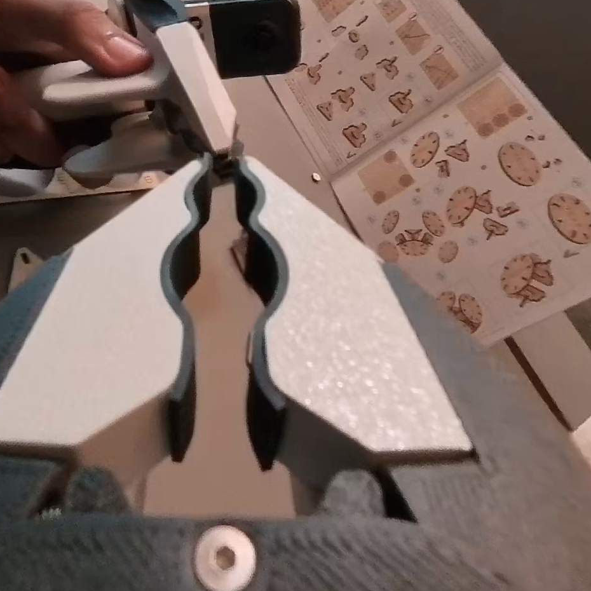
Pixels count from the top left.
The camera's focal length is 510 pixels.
What's the z-distance of the spot at pixel (x=277, y=124) from the camera?

roughly 0.455 meters

Can you tell how far the printed instruction sheet at (x=475, y=190) is from the camera?

roughly 0.415 meters

How much is the distance from the printed instruction sheet at (x=475, y=190) to the spot at pixel (x=524, y=424)?

roughly 0.371 meters

Looking at this photo, what's the depth of the spot at pixel (x=429, y=382)?

roughly 0.079 meters

Has the spot at pixel (x=524, y=424) got more than 0.05 meters of space between it and the camera? (Y/N)

Y

Which is farther out, the spot at pixel (x=558, y=77) or the spot at pixel (x=330, y=295)?

the spot at pixel (x=558, y=77)

